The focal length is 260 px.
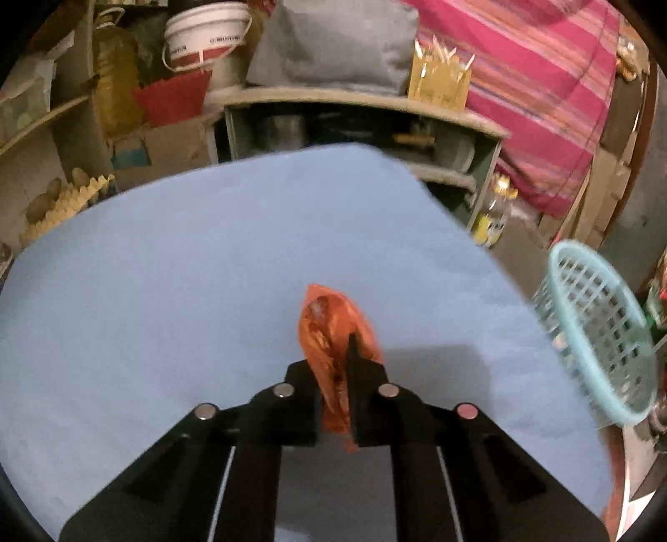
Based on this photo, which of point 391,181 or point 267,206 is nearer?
point 267,206

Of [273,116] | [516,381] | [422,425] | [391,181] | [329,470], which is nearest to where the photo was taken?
[422,425]

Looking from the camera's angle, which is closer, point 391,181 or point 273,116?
point 391,181

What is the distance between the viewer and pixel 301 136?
675 millimetres

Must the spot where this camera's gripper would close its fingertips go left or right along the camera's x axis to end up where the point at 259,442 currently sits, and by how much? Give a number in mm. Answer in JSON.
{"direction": "left", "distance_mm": 19}

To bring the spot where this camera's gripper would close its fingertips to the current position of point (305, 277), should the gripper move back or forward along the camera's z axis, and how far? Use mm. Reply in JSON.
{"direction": "forward", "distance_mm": 59}

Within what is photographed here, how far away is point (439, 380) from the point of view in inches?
5.42

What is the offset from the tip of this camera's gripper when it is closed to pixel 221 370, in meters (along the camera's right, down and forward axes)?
(-0.068, 0.024, 0.006)

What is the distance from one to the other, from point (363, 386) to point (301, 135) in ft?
2.441

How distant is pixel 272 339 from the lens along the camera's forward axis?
15.4 cm

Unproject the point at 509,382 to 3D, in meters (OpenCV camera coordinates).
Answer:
(0.119, 0.073, 0.132)

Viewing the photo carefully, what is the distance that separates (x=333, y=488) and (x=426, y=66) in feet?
2.409

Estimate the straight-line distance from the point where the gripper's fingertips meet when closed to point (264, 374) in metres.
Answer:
0.048

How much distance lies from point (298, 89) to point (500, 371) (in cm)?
73.2

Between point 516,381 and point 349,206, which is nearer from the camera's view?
point 516,381

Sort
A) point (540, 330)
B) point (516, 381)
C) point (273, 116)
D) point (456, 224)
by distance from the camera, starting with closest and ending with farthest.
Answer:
point (516, 381) < point (540, 330) < point (456, 224) < point (273, 116)

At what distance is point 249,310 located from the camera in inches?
6.59

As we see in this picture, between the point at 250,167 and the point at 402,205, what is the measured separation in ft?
0.666

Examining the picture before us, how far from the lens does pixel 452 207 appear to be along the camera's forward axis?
82.9cm

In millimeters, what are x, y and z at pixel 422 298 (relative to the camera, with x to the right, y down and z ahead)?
(65, 18, 181)

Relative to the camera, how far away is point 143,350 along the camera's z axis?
137 mm

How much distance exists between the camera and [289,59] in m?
0.544

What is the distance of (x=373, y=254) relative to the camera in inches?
8.25

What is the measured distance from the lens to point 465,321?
167 mm

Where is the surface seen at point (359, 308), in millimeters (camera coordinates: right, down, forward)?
(17, 24, 174)

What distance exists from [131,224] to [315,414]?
295mm

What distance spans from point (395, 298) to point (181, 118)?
67.1 cm
